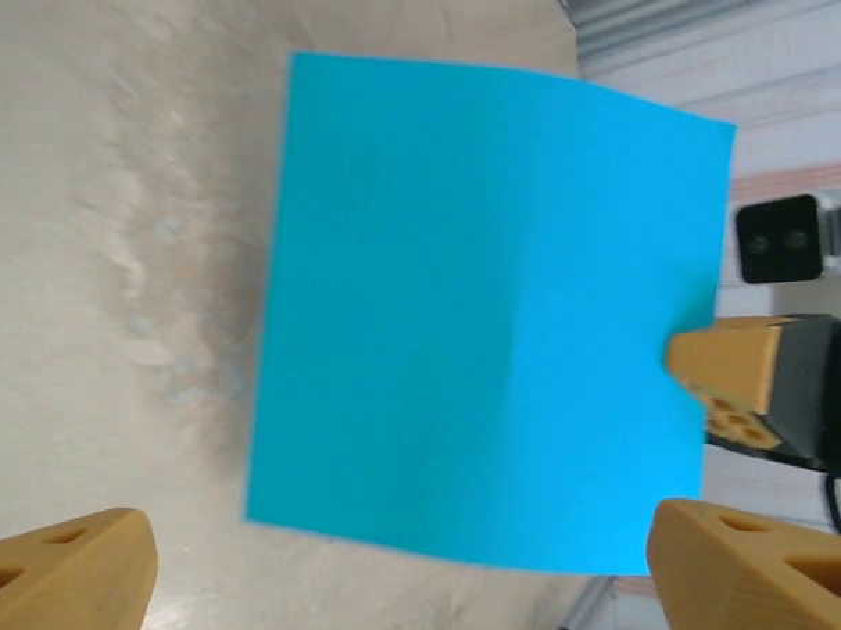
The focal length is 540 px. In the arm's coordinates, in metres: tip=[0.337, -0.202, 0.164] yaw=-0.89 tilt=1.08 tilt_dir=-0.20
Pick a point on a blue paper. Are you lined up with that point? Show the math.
Blue paper: pixel (497, 246)
Where the gripper would land if it went straight down: (28, 464)
Error right in the picture ≈ 0.109 m
Error up in the picture ≈ 0.082 m
Picture right, in the arm's axes = (cos(yaw), sin(yaw)) = (cos(-0.89), sin(-0.89)) = (0.629, -0.777)
Picture up, in the arm's axes = (-sin(yaw), cos(yaw)) = (0.777, 0.629)
Move = error right × picture right + error up × picture up = 0.109 × (0.629, -0.777) + 0.082 × (0.777, 0.629) = (0.132, -0.033) m
Target = tip + move = (0.337, -0.202) + (0.132, -0.033) = (0.469, -0.235) m
Distance to move = √(0.132² + (-0.033)²) = 0.136 m
Lined up (within 0.02 m)? 0.136 ≥ 0.02, so no
